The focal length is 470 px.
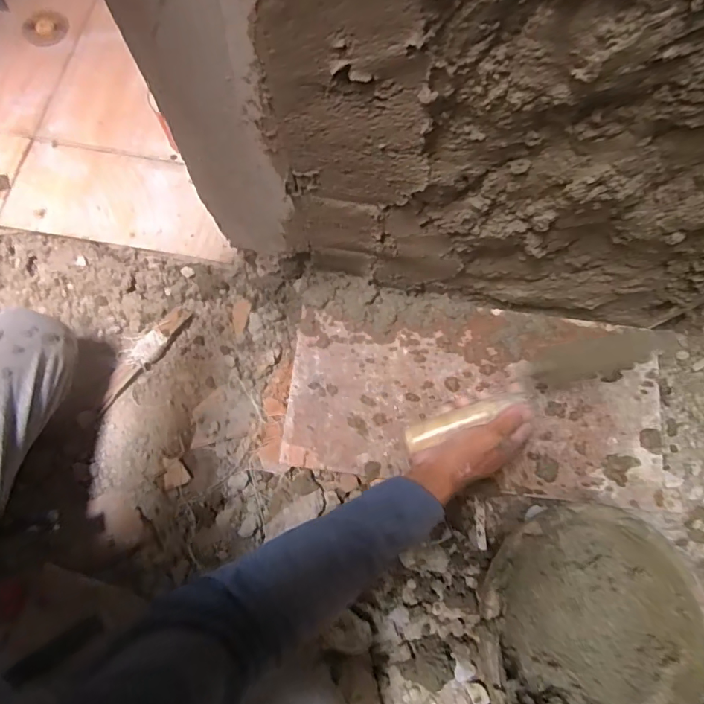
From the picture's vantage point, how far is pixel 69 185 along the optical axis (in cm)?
80.4

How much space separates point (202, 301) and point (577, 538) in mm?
626

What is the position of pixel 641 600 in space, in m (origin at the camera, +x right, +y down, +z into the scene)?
(0.345, 0.296, 0.558)

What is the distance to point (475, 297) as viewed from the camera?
0.72 meters

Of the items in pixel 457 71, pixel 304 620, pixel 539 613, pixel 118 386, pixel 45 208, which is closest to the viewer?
pixel 457 71

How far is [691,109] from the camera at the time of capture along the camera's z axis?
1.079 feet

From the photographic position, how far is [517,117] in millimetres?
365

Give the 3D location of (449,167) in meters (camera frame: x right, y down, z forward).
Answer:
(0.090, -0.171, 0.432)

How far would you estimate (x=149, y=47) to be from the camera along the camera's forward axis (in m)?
0.37

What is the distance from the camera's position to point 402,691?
606 millimetres

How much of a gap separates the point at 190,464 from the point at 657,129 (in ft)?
2.21

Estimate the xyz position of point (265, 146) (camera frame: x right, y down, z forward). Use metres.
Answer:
(-0.083, -0.196, 0.446)

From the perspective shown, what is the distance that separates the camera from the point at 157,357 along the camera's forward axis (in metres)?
0.71

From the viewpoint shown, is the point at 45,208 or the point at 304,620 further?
the point at 45,208

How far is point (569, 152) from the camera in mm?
396

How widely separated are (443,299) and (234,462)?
386mm

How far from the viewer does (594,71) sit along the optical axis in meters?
0.31

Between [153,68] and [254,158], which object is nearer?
[153,68]

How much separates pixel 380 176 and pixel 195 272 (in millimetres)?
416

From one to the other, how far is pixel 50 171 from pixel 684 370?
43.04 inches

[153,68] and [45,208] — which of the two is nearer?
[153,68]

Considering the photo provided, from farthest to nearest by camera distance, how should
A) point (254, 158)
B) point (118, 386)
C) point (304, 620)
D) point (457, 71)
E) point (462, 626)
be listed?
point (118, 386) > point (462, 626) > point (254, 158) > point (304, 620) > point (457, 71)

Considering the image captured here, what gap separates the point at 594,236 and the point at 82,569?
763 millimetres
